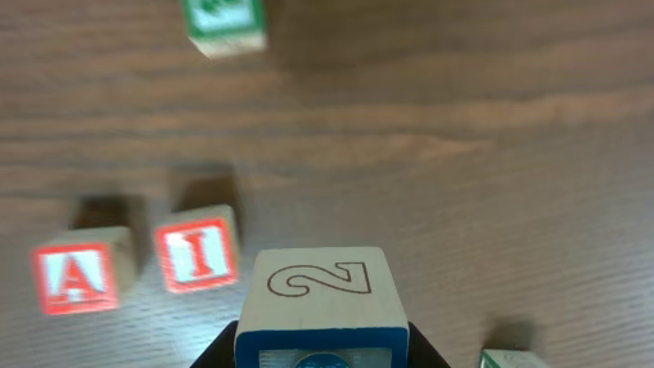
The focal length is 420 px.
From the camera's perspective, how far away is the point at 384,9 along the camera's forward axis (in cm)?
20.4

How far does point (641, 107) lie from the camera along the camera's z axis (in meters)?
0.228

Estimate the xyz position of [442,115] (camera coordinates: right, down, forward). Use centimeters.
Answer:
(5.9, -3.5, 21.4)

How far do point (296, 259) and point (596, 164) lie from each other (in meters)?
0.207

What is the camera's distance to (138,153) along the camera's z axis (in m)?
0.197

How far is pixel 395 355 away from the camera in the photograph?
74 mm

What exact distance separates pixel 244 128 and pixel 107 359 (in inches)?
5.40

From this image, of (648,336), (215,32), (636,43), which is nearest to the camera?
(215,32)

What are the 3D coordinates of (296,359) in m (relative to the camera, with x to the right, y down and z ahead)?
(-0.006, 0.031, 0.073)

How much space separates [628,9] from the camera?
0.724ft

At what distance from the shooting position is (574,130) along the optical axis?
225 millimetres

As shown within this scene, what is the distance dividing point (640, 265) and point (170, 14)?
286 millimetres

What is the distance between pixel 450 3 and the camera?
20.8cm

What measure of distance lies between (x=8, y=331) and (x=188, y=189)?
4.47 inches

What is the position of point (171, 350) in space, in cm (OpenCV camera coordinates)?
(-8.0, 8.6, 21.0)

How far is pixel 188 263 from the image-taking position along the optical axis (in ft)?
0.577

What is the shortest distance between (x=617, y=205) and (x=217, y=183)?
0.218 meters

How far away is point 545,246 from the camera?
0.758 feet

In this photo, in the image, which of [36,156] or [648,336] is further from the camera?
[648,336]

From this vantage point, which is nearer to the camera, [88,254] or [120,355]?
[88,254]

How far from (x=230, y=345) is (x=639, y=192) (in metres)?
0.250

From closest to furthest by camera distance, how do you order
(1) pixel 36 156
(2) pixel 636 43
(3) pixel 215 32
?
(3) pixel 215 32 → (1) pixel 36 156 → (2) pixel 636 43

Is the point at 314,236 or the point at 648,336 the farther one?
the point at 648,336
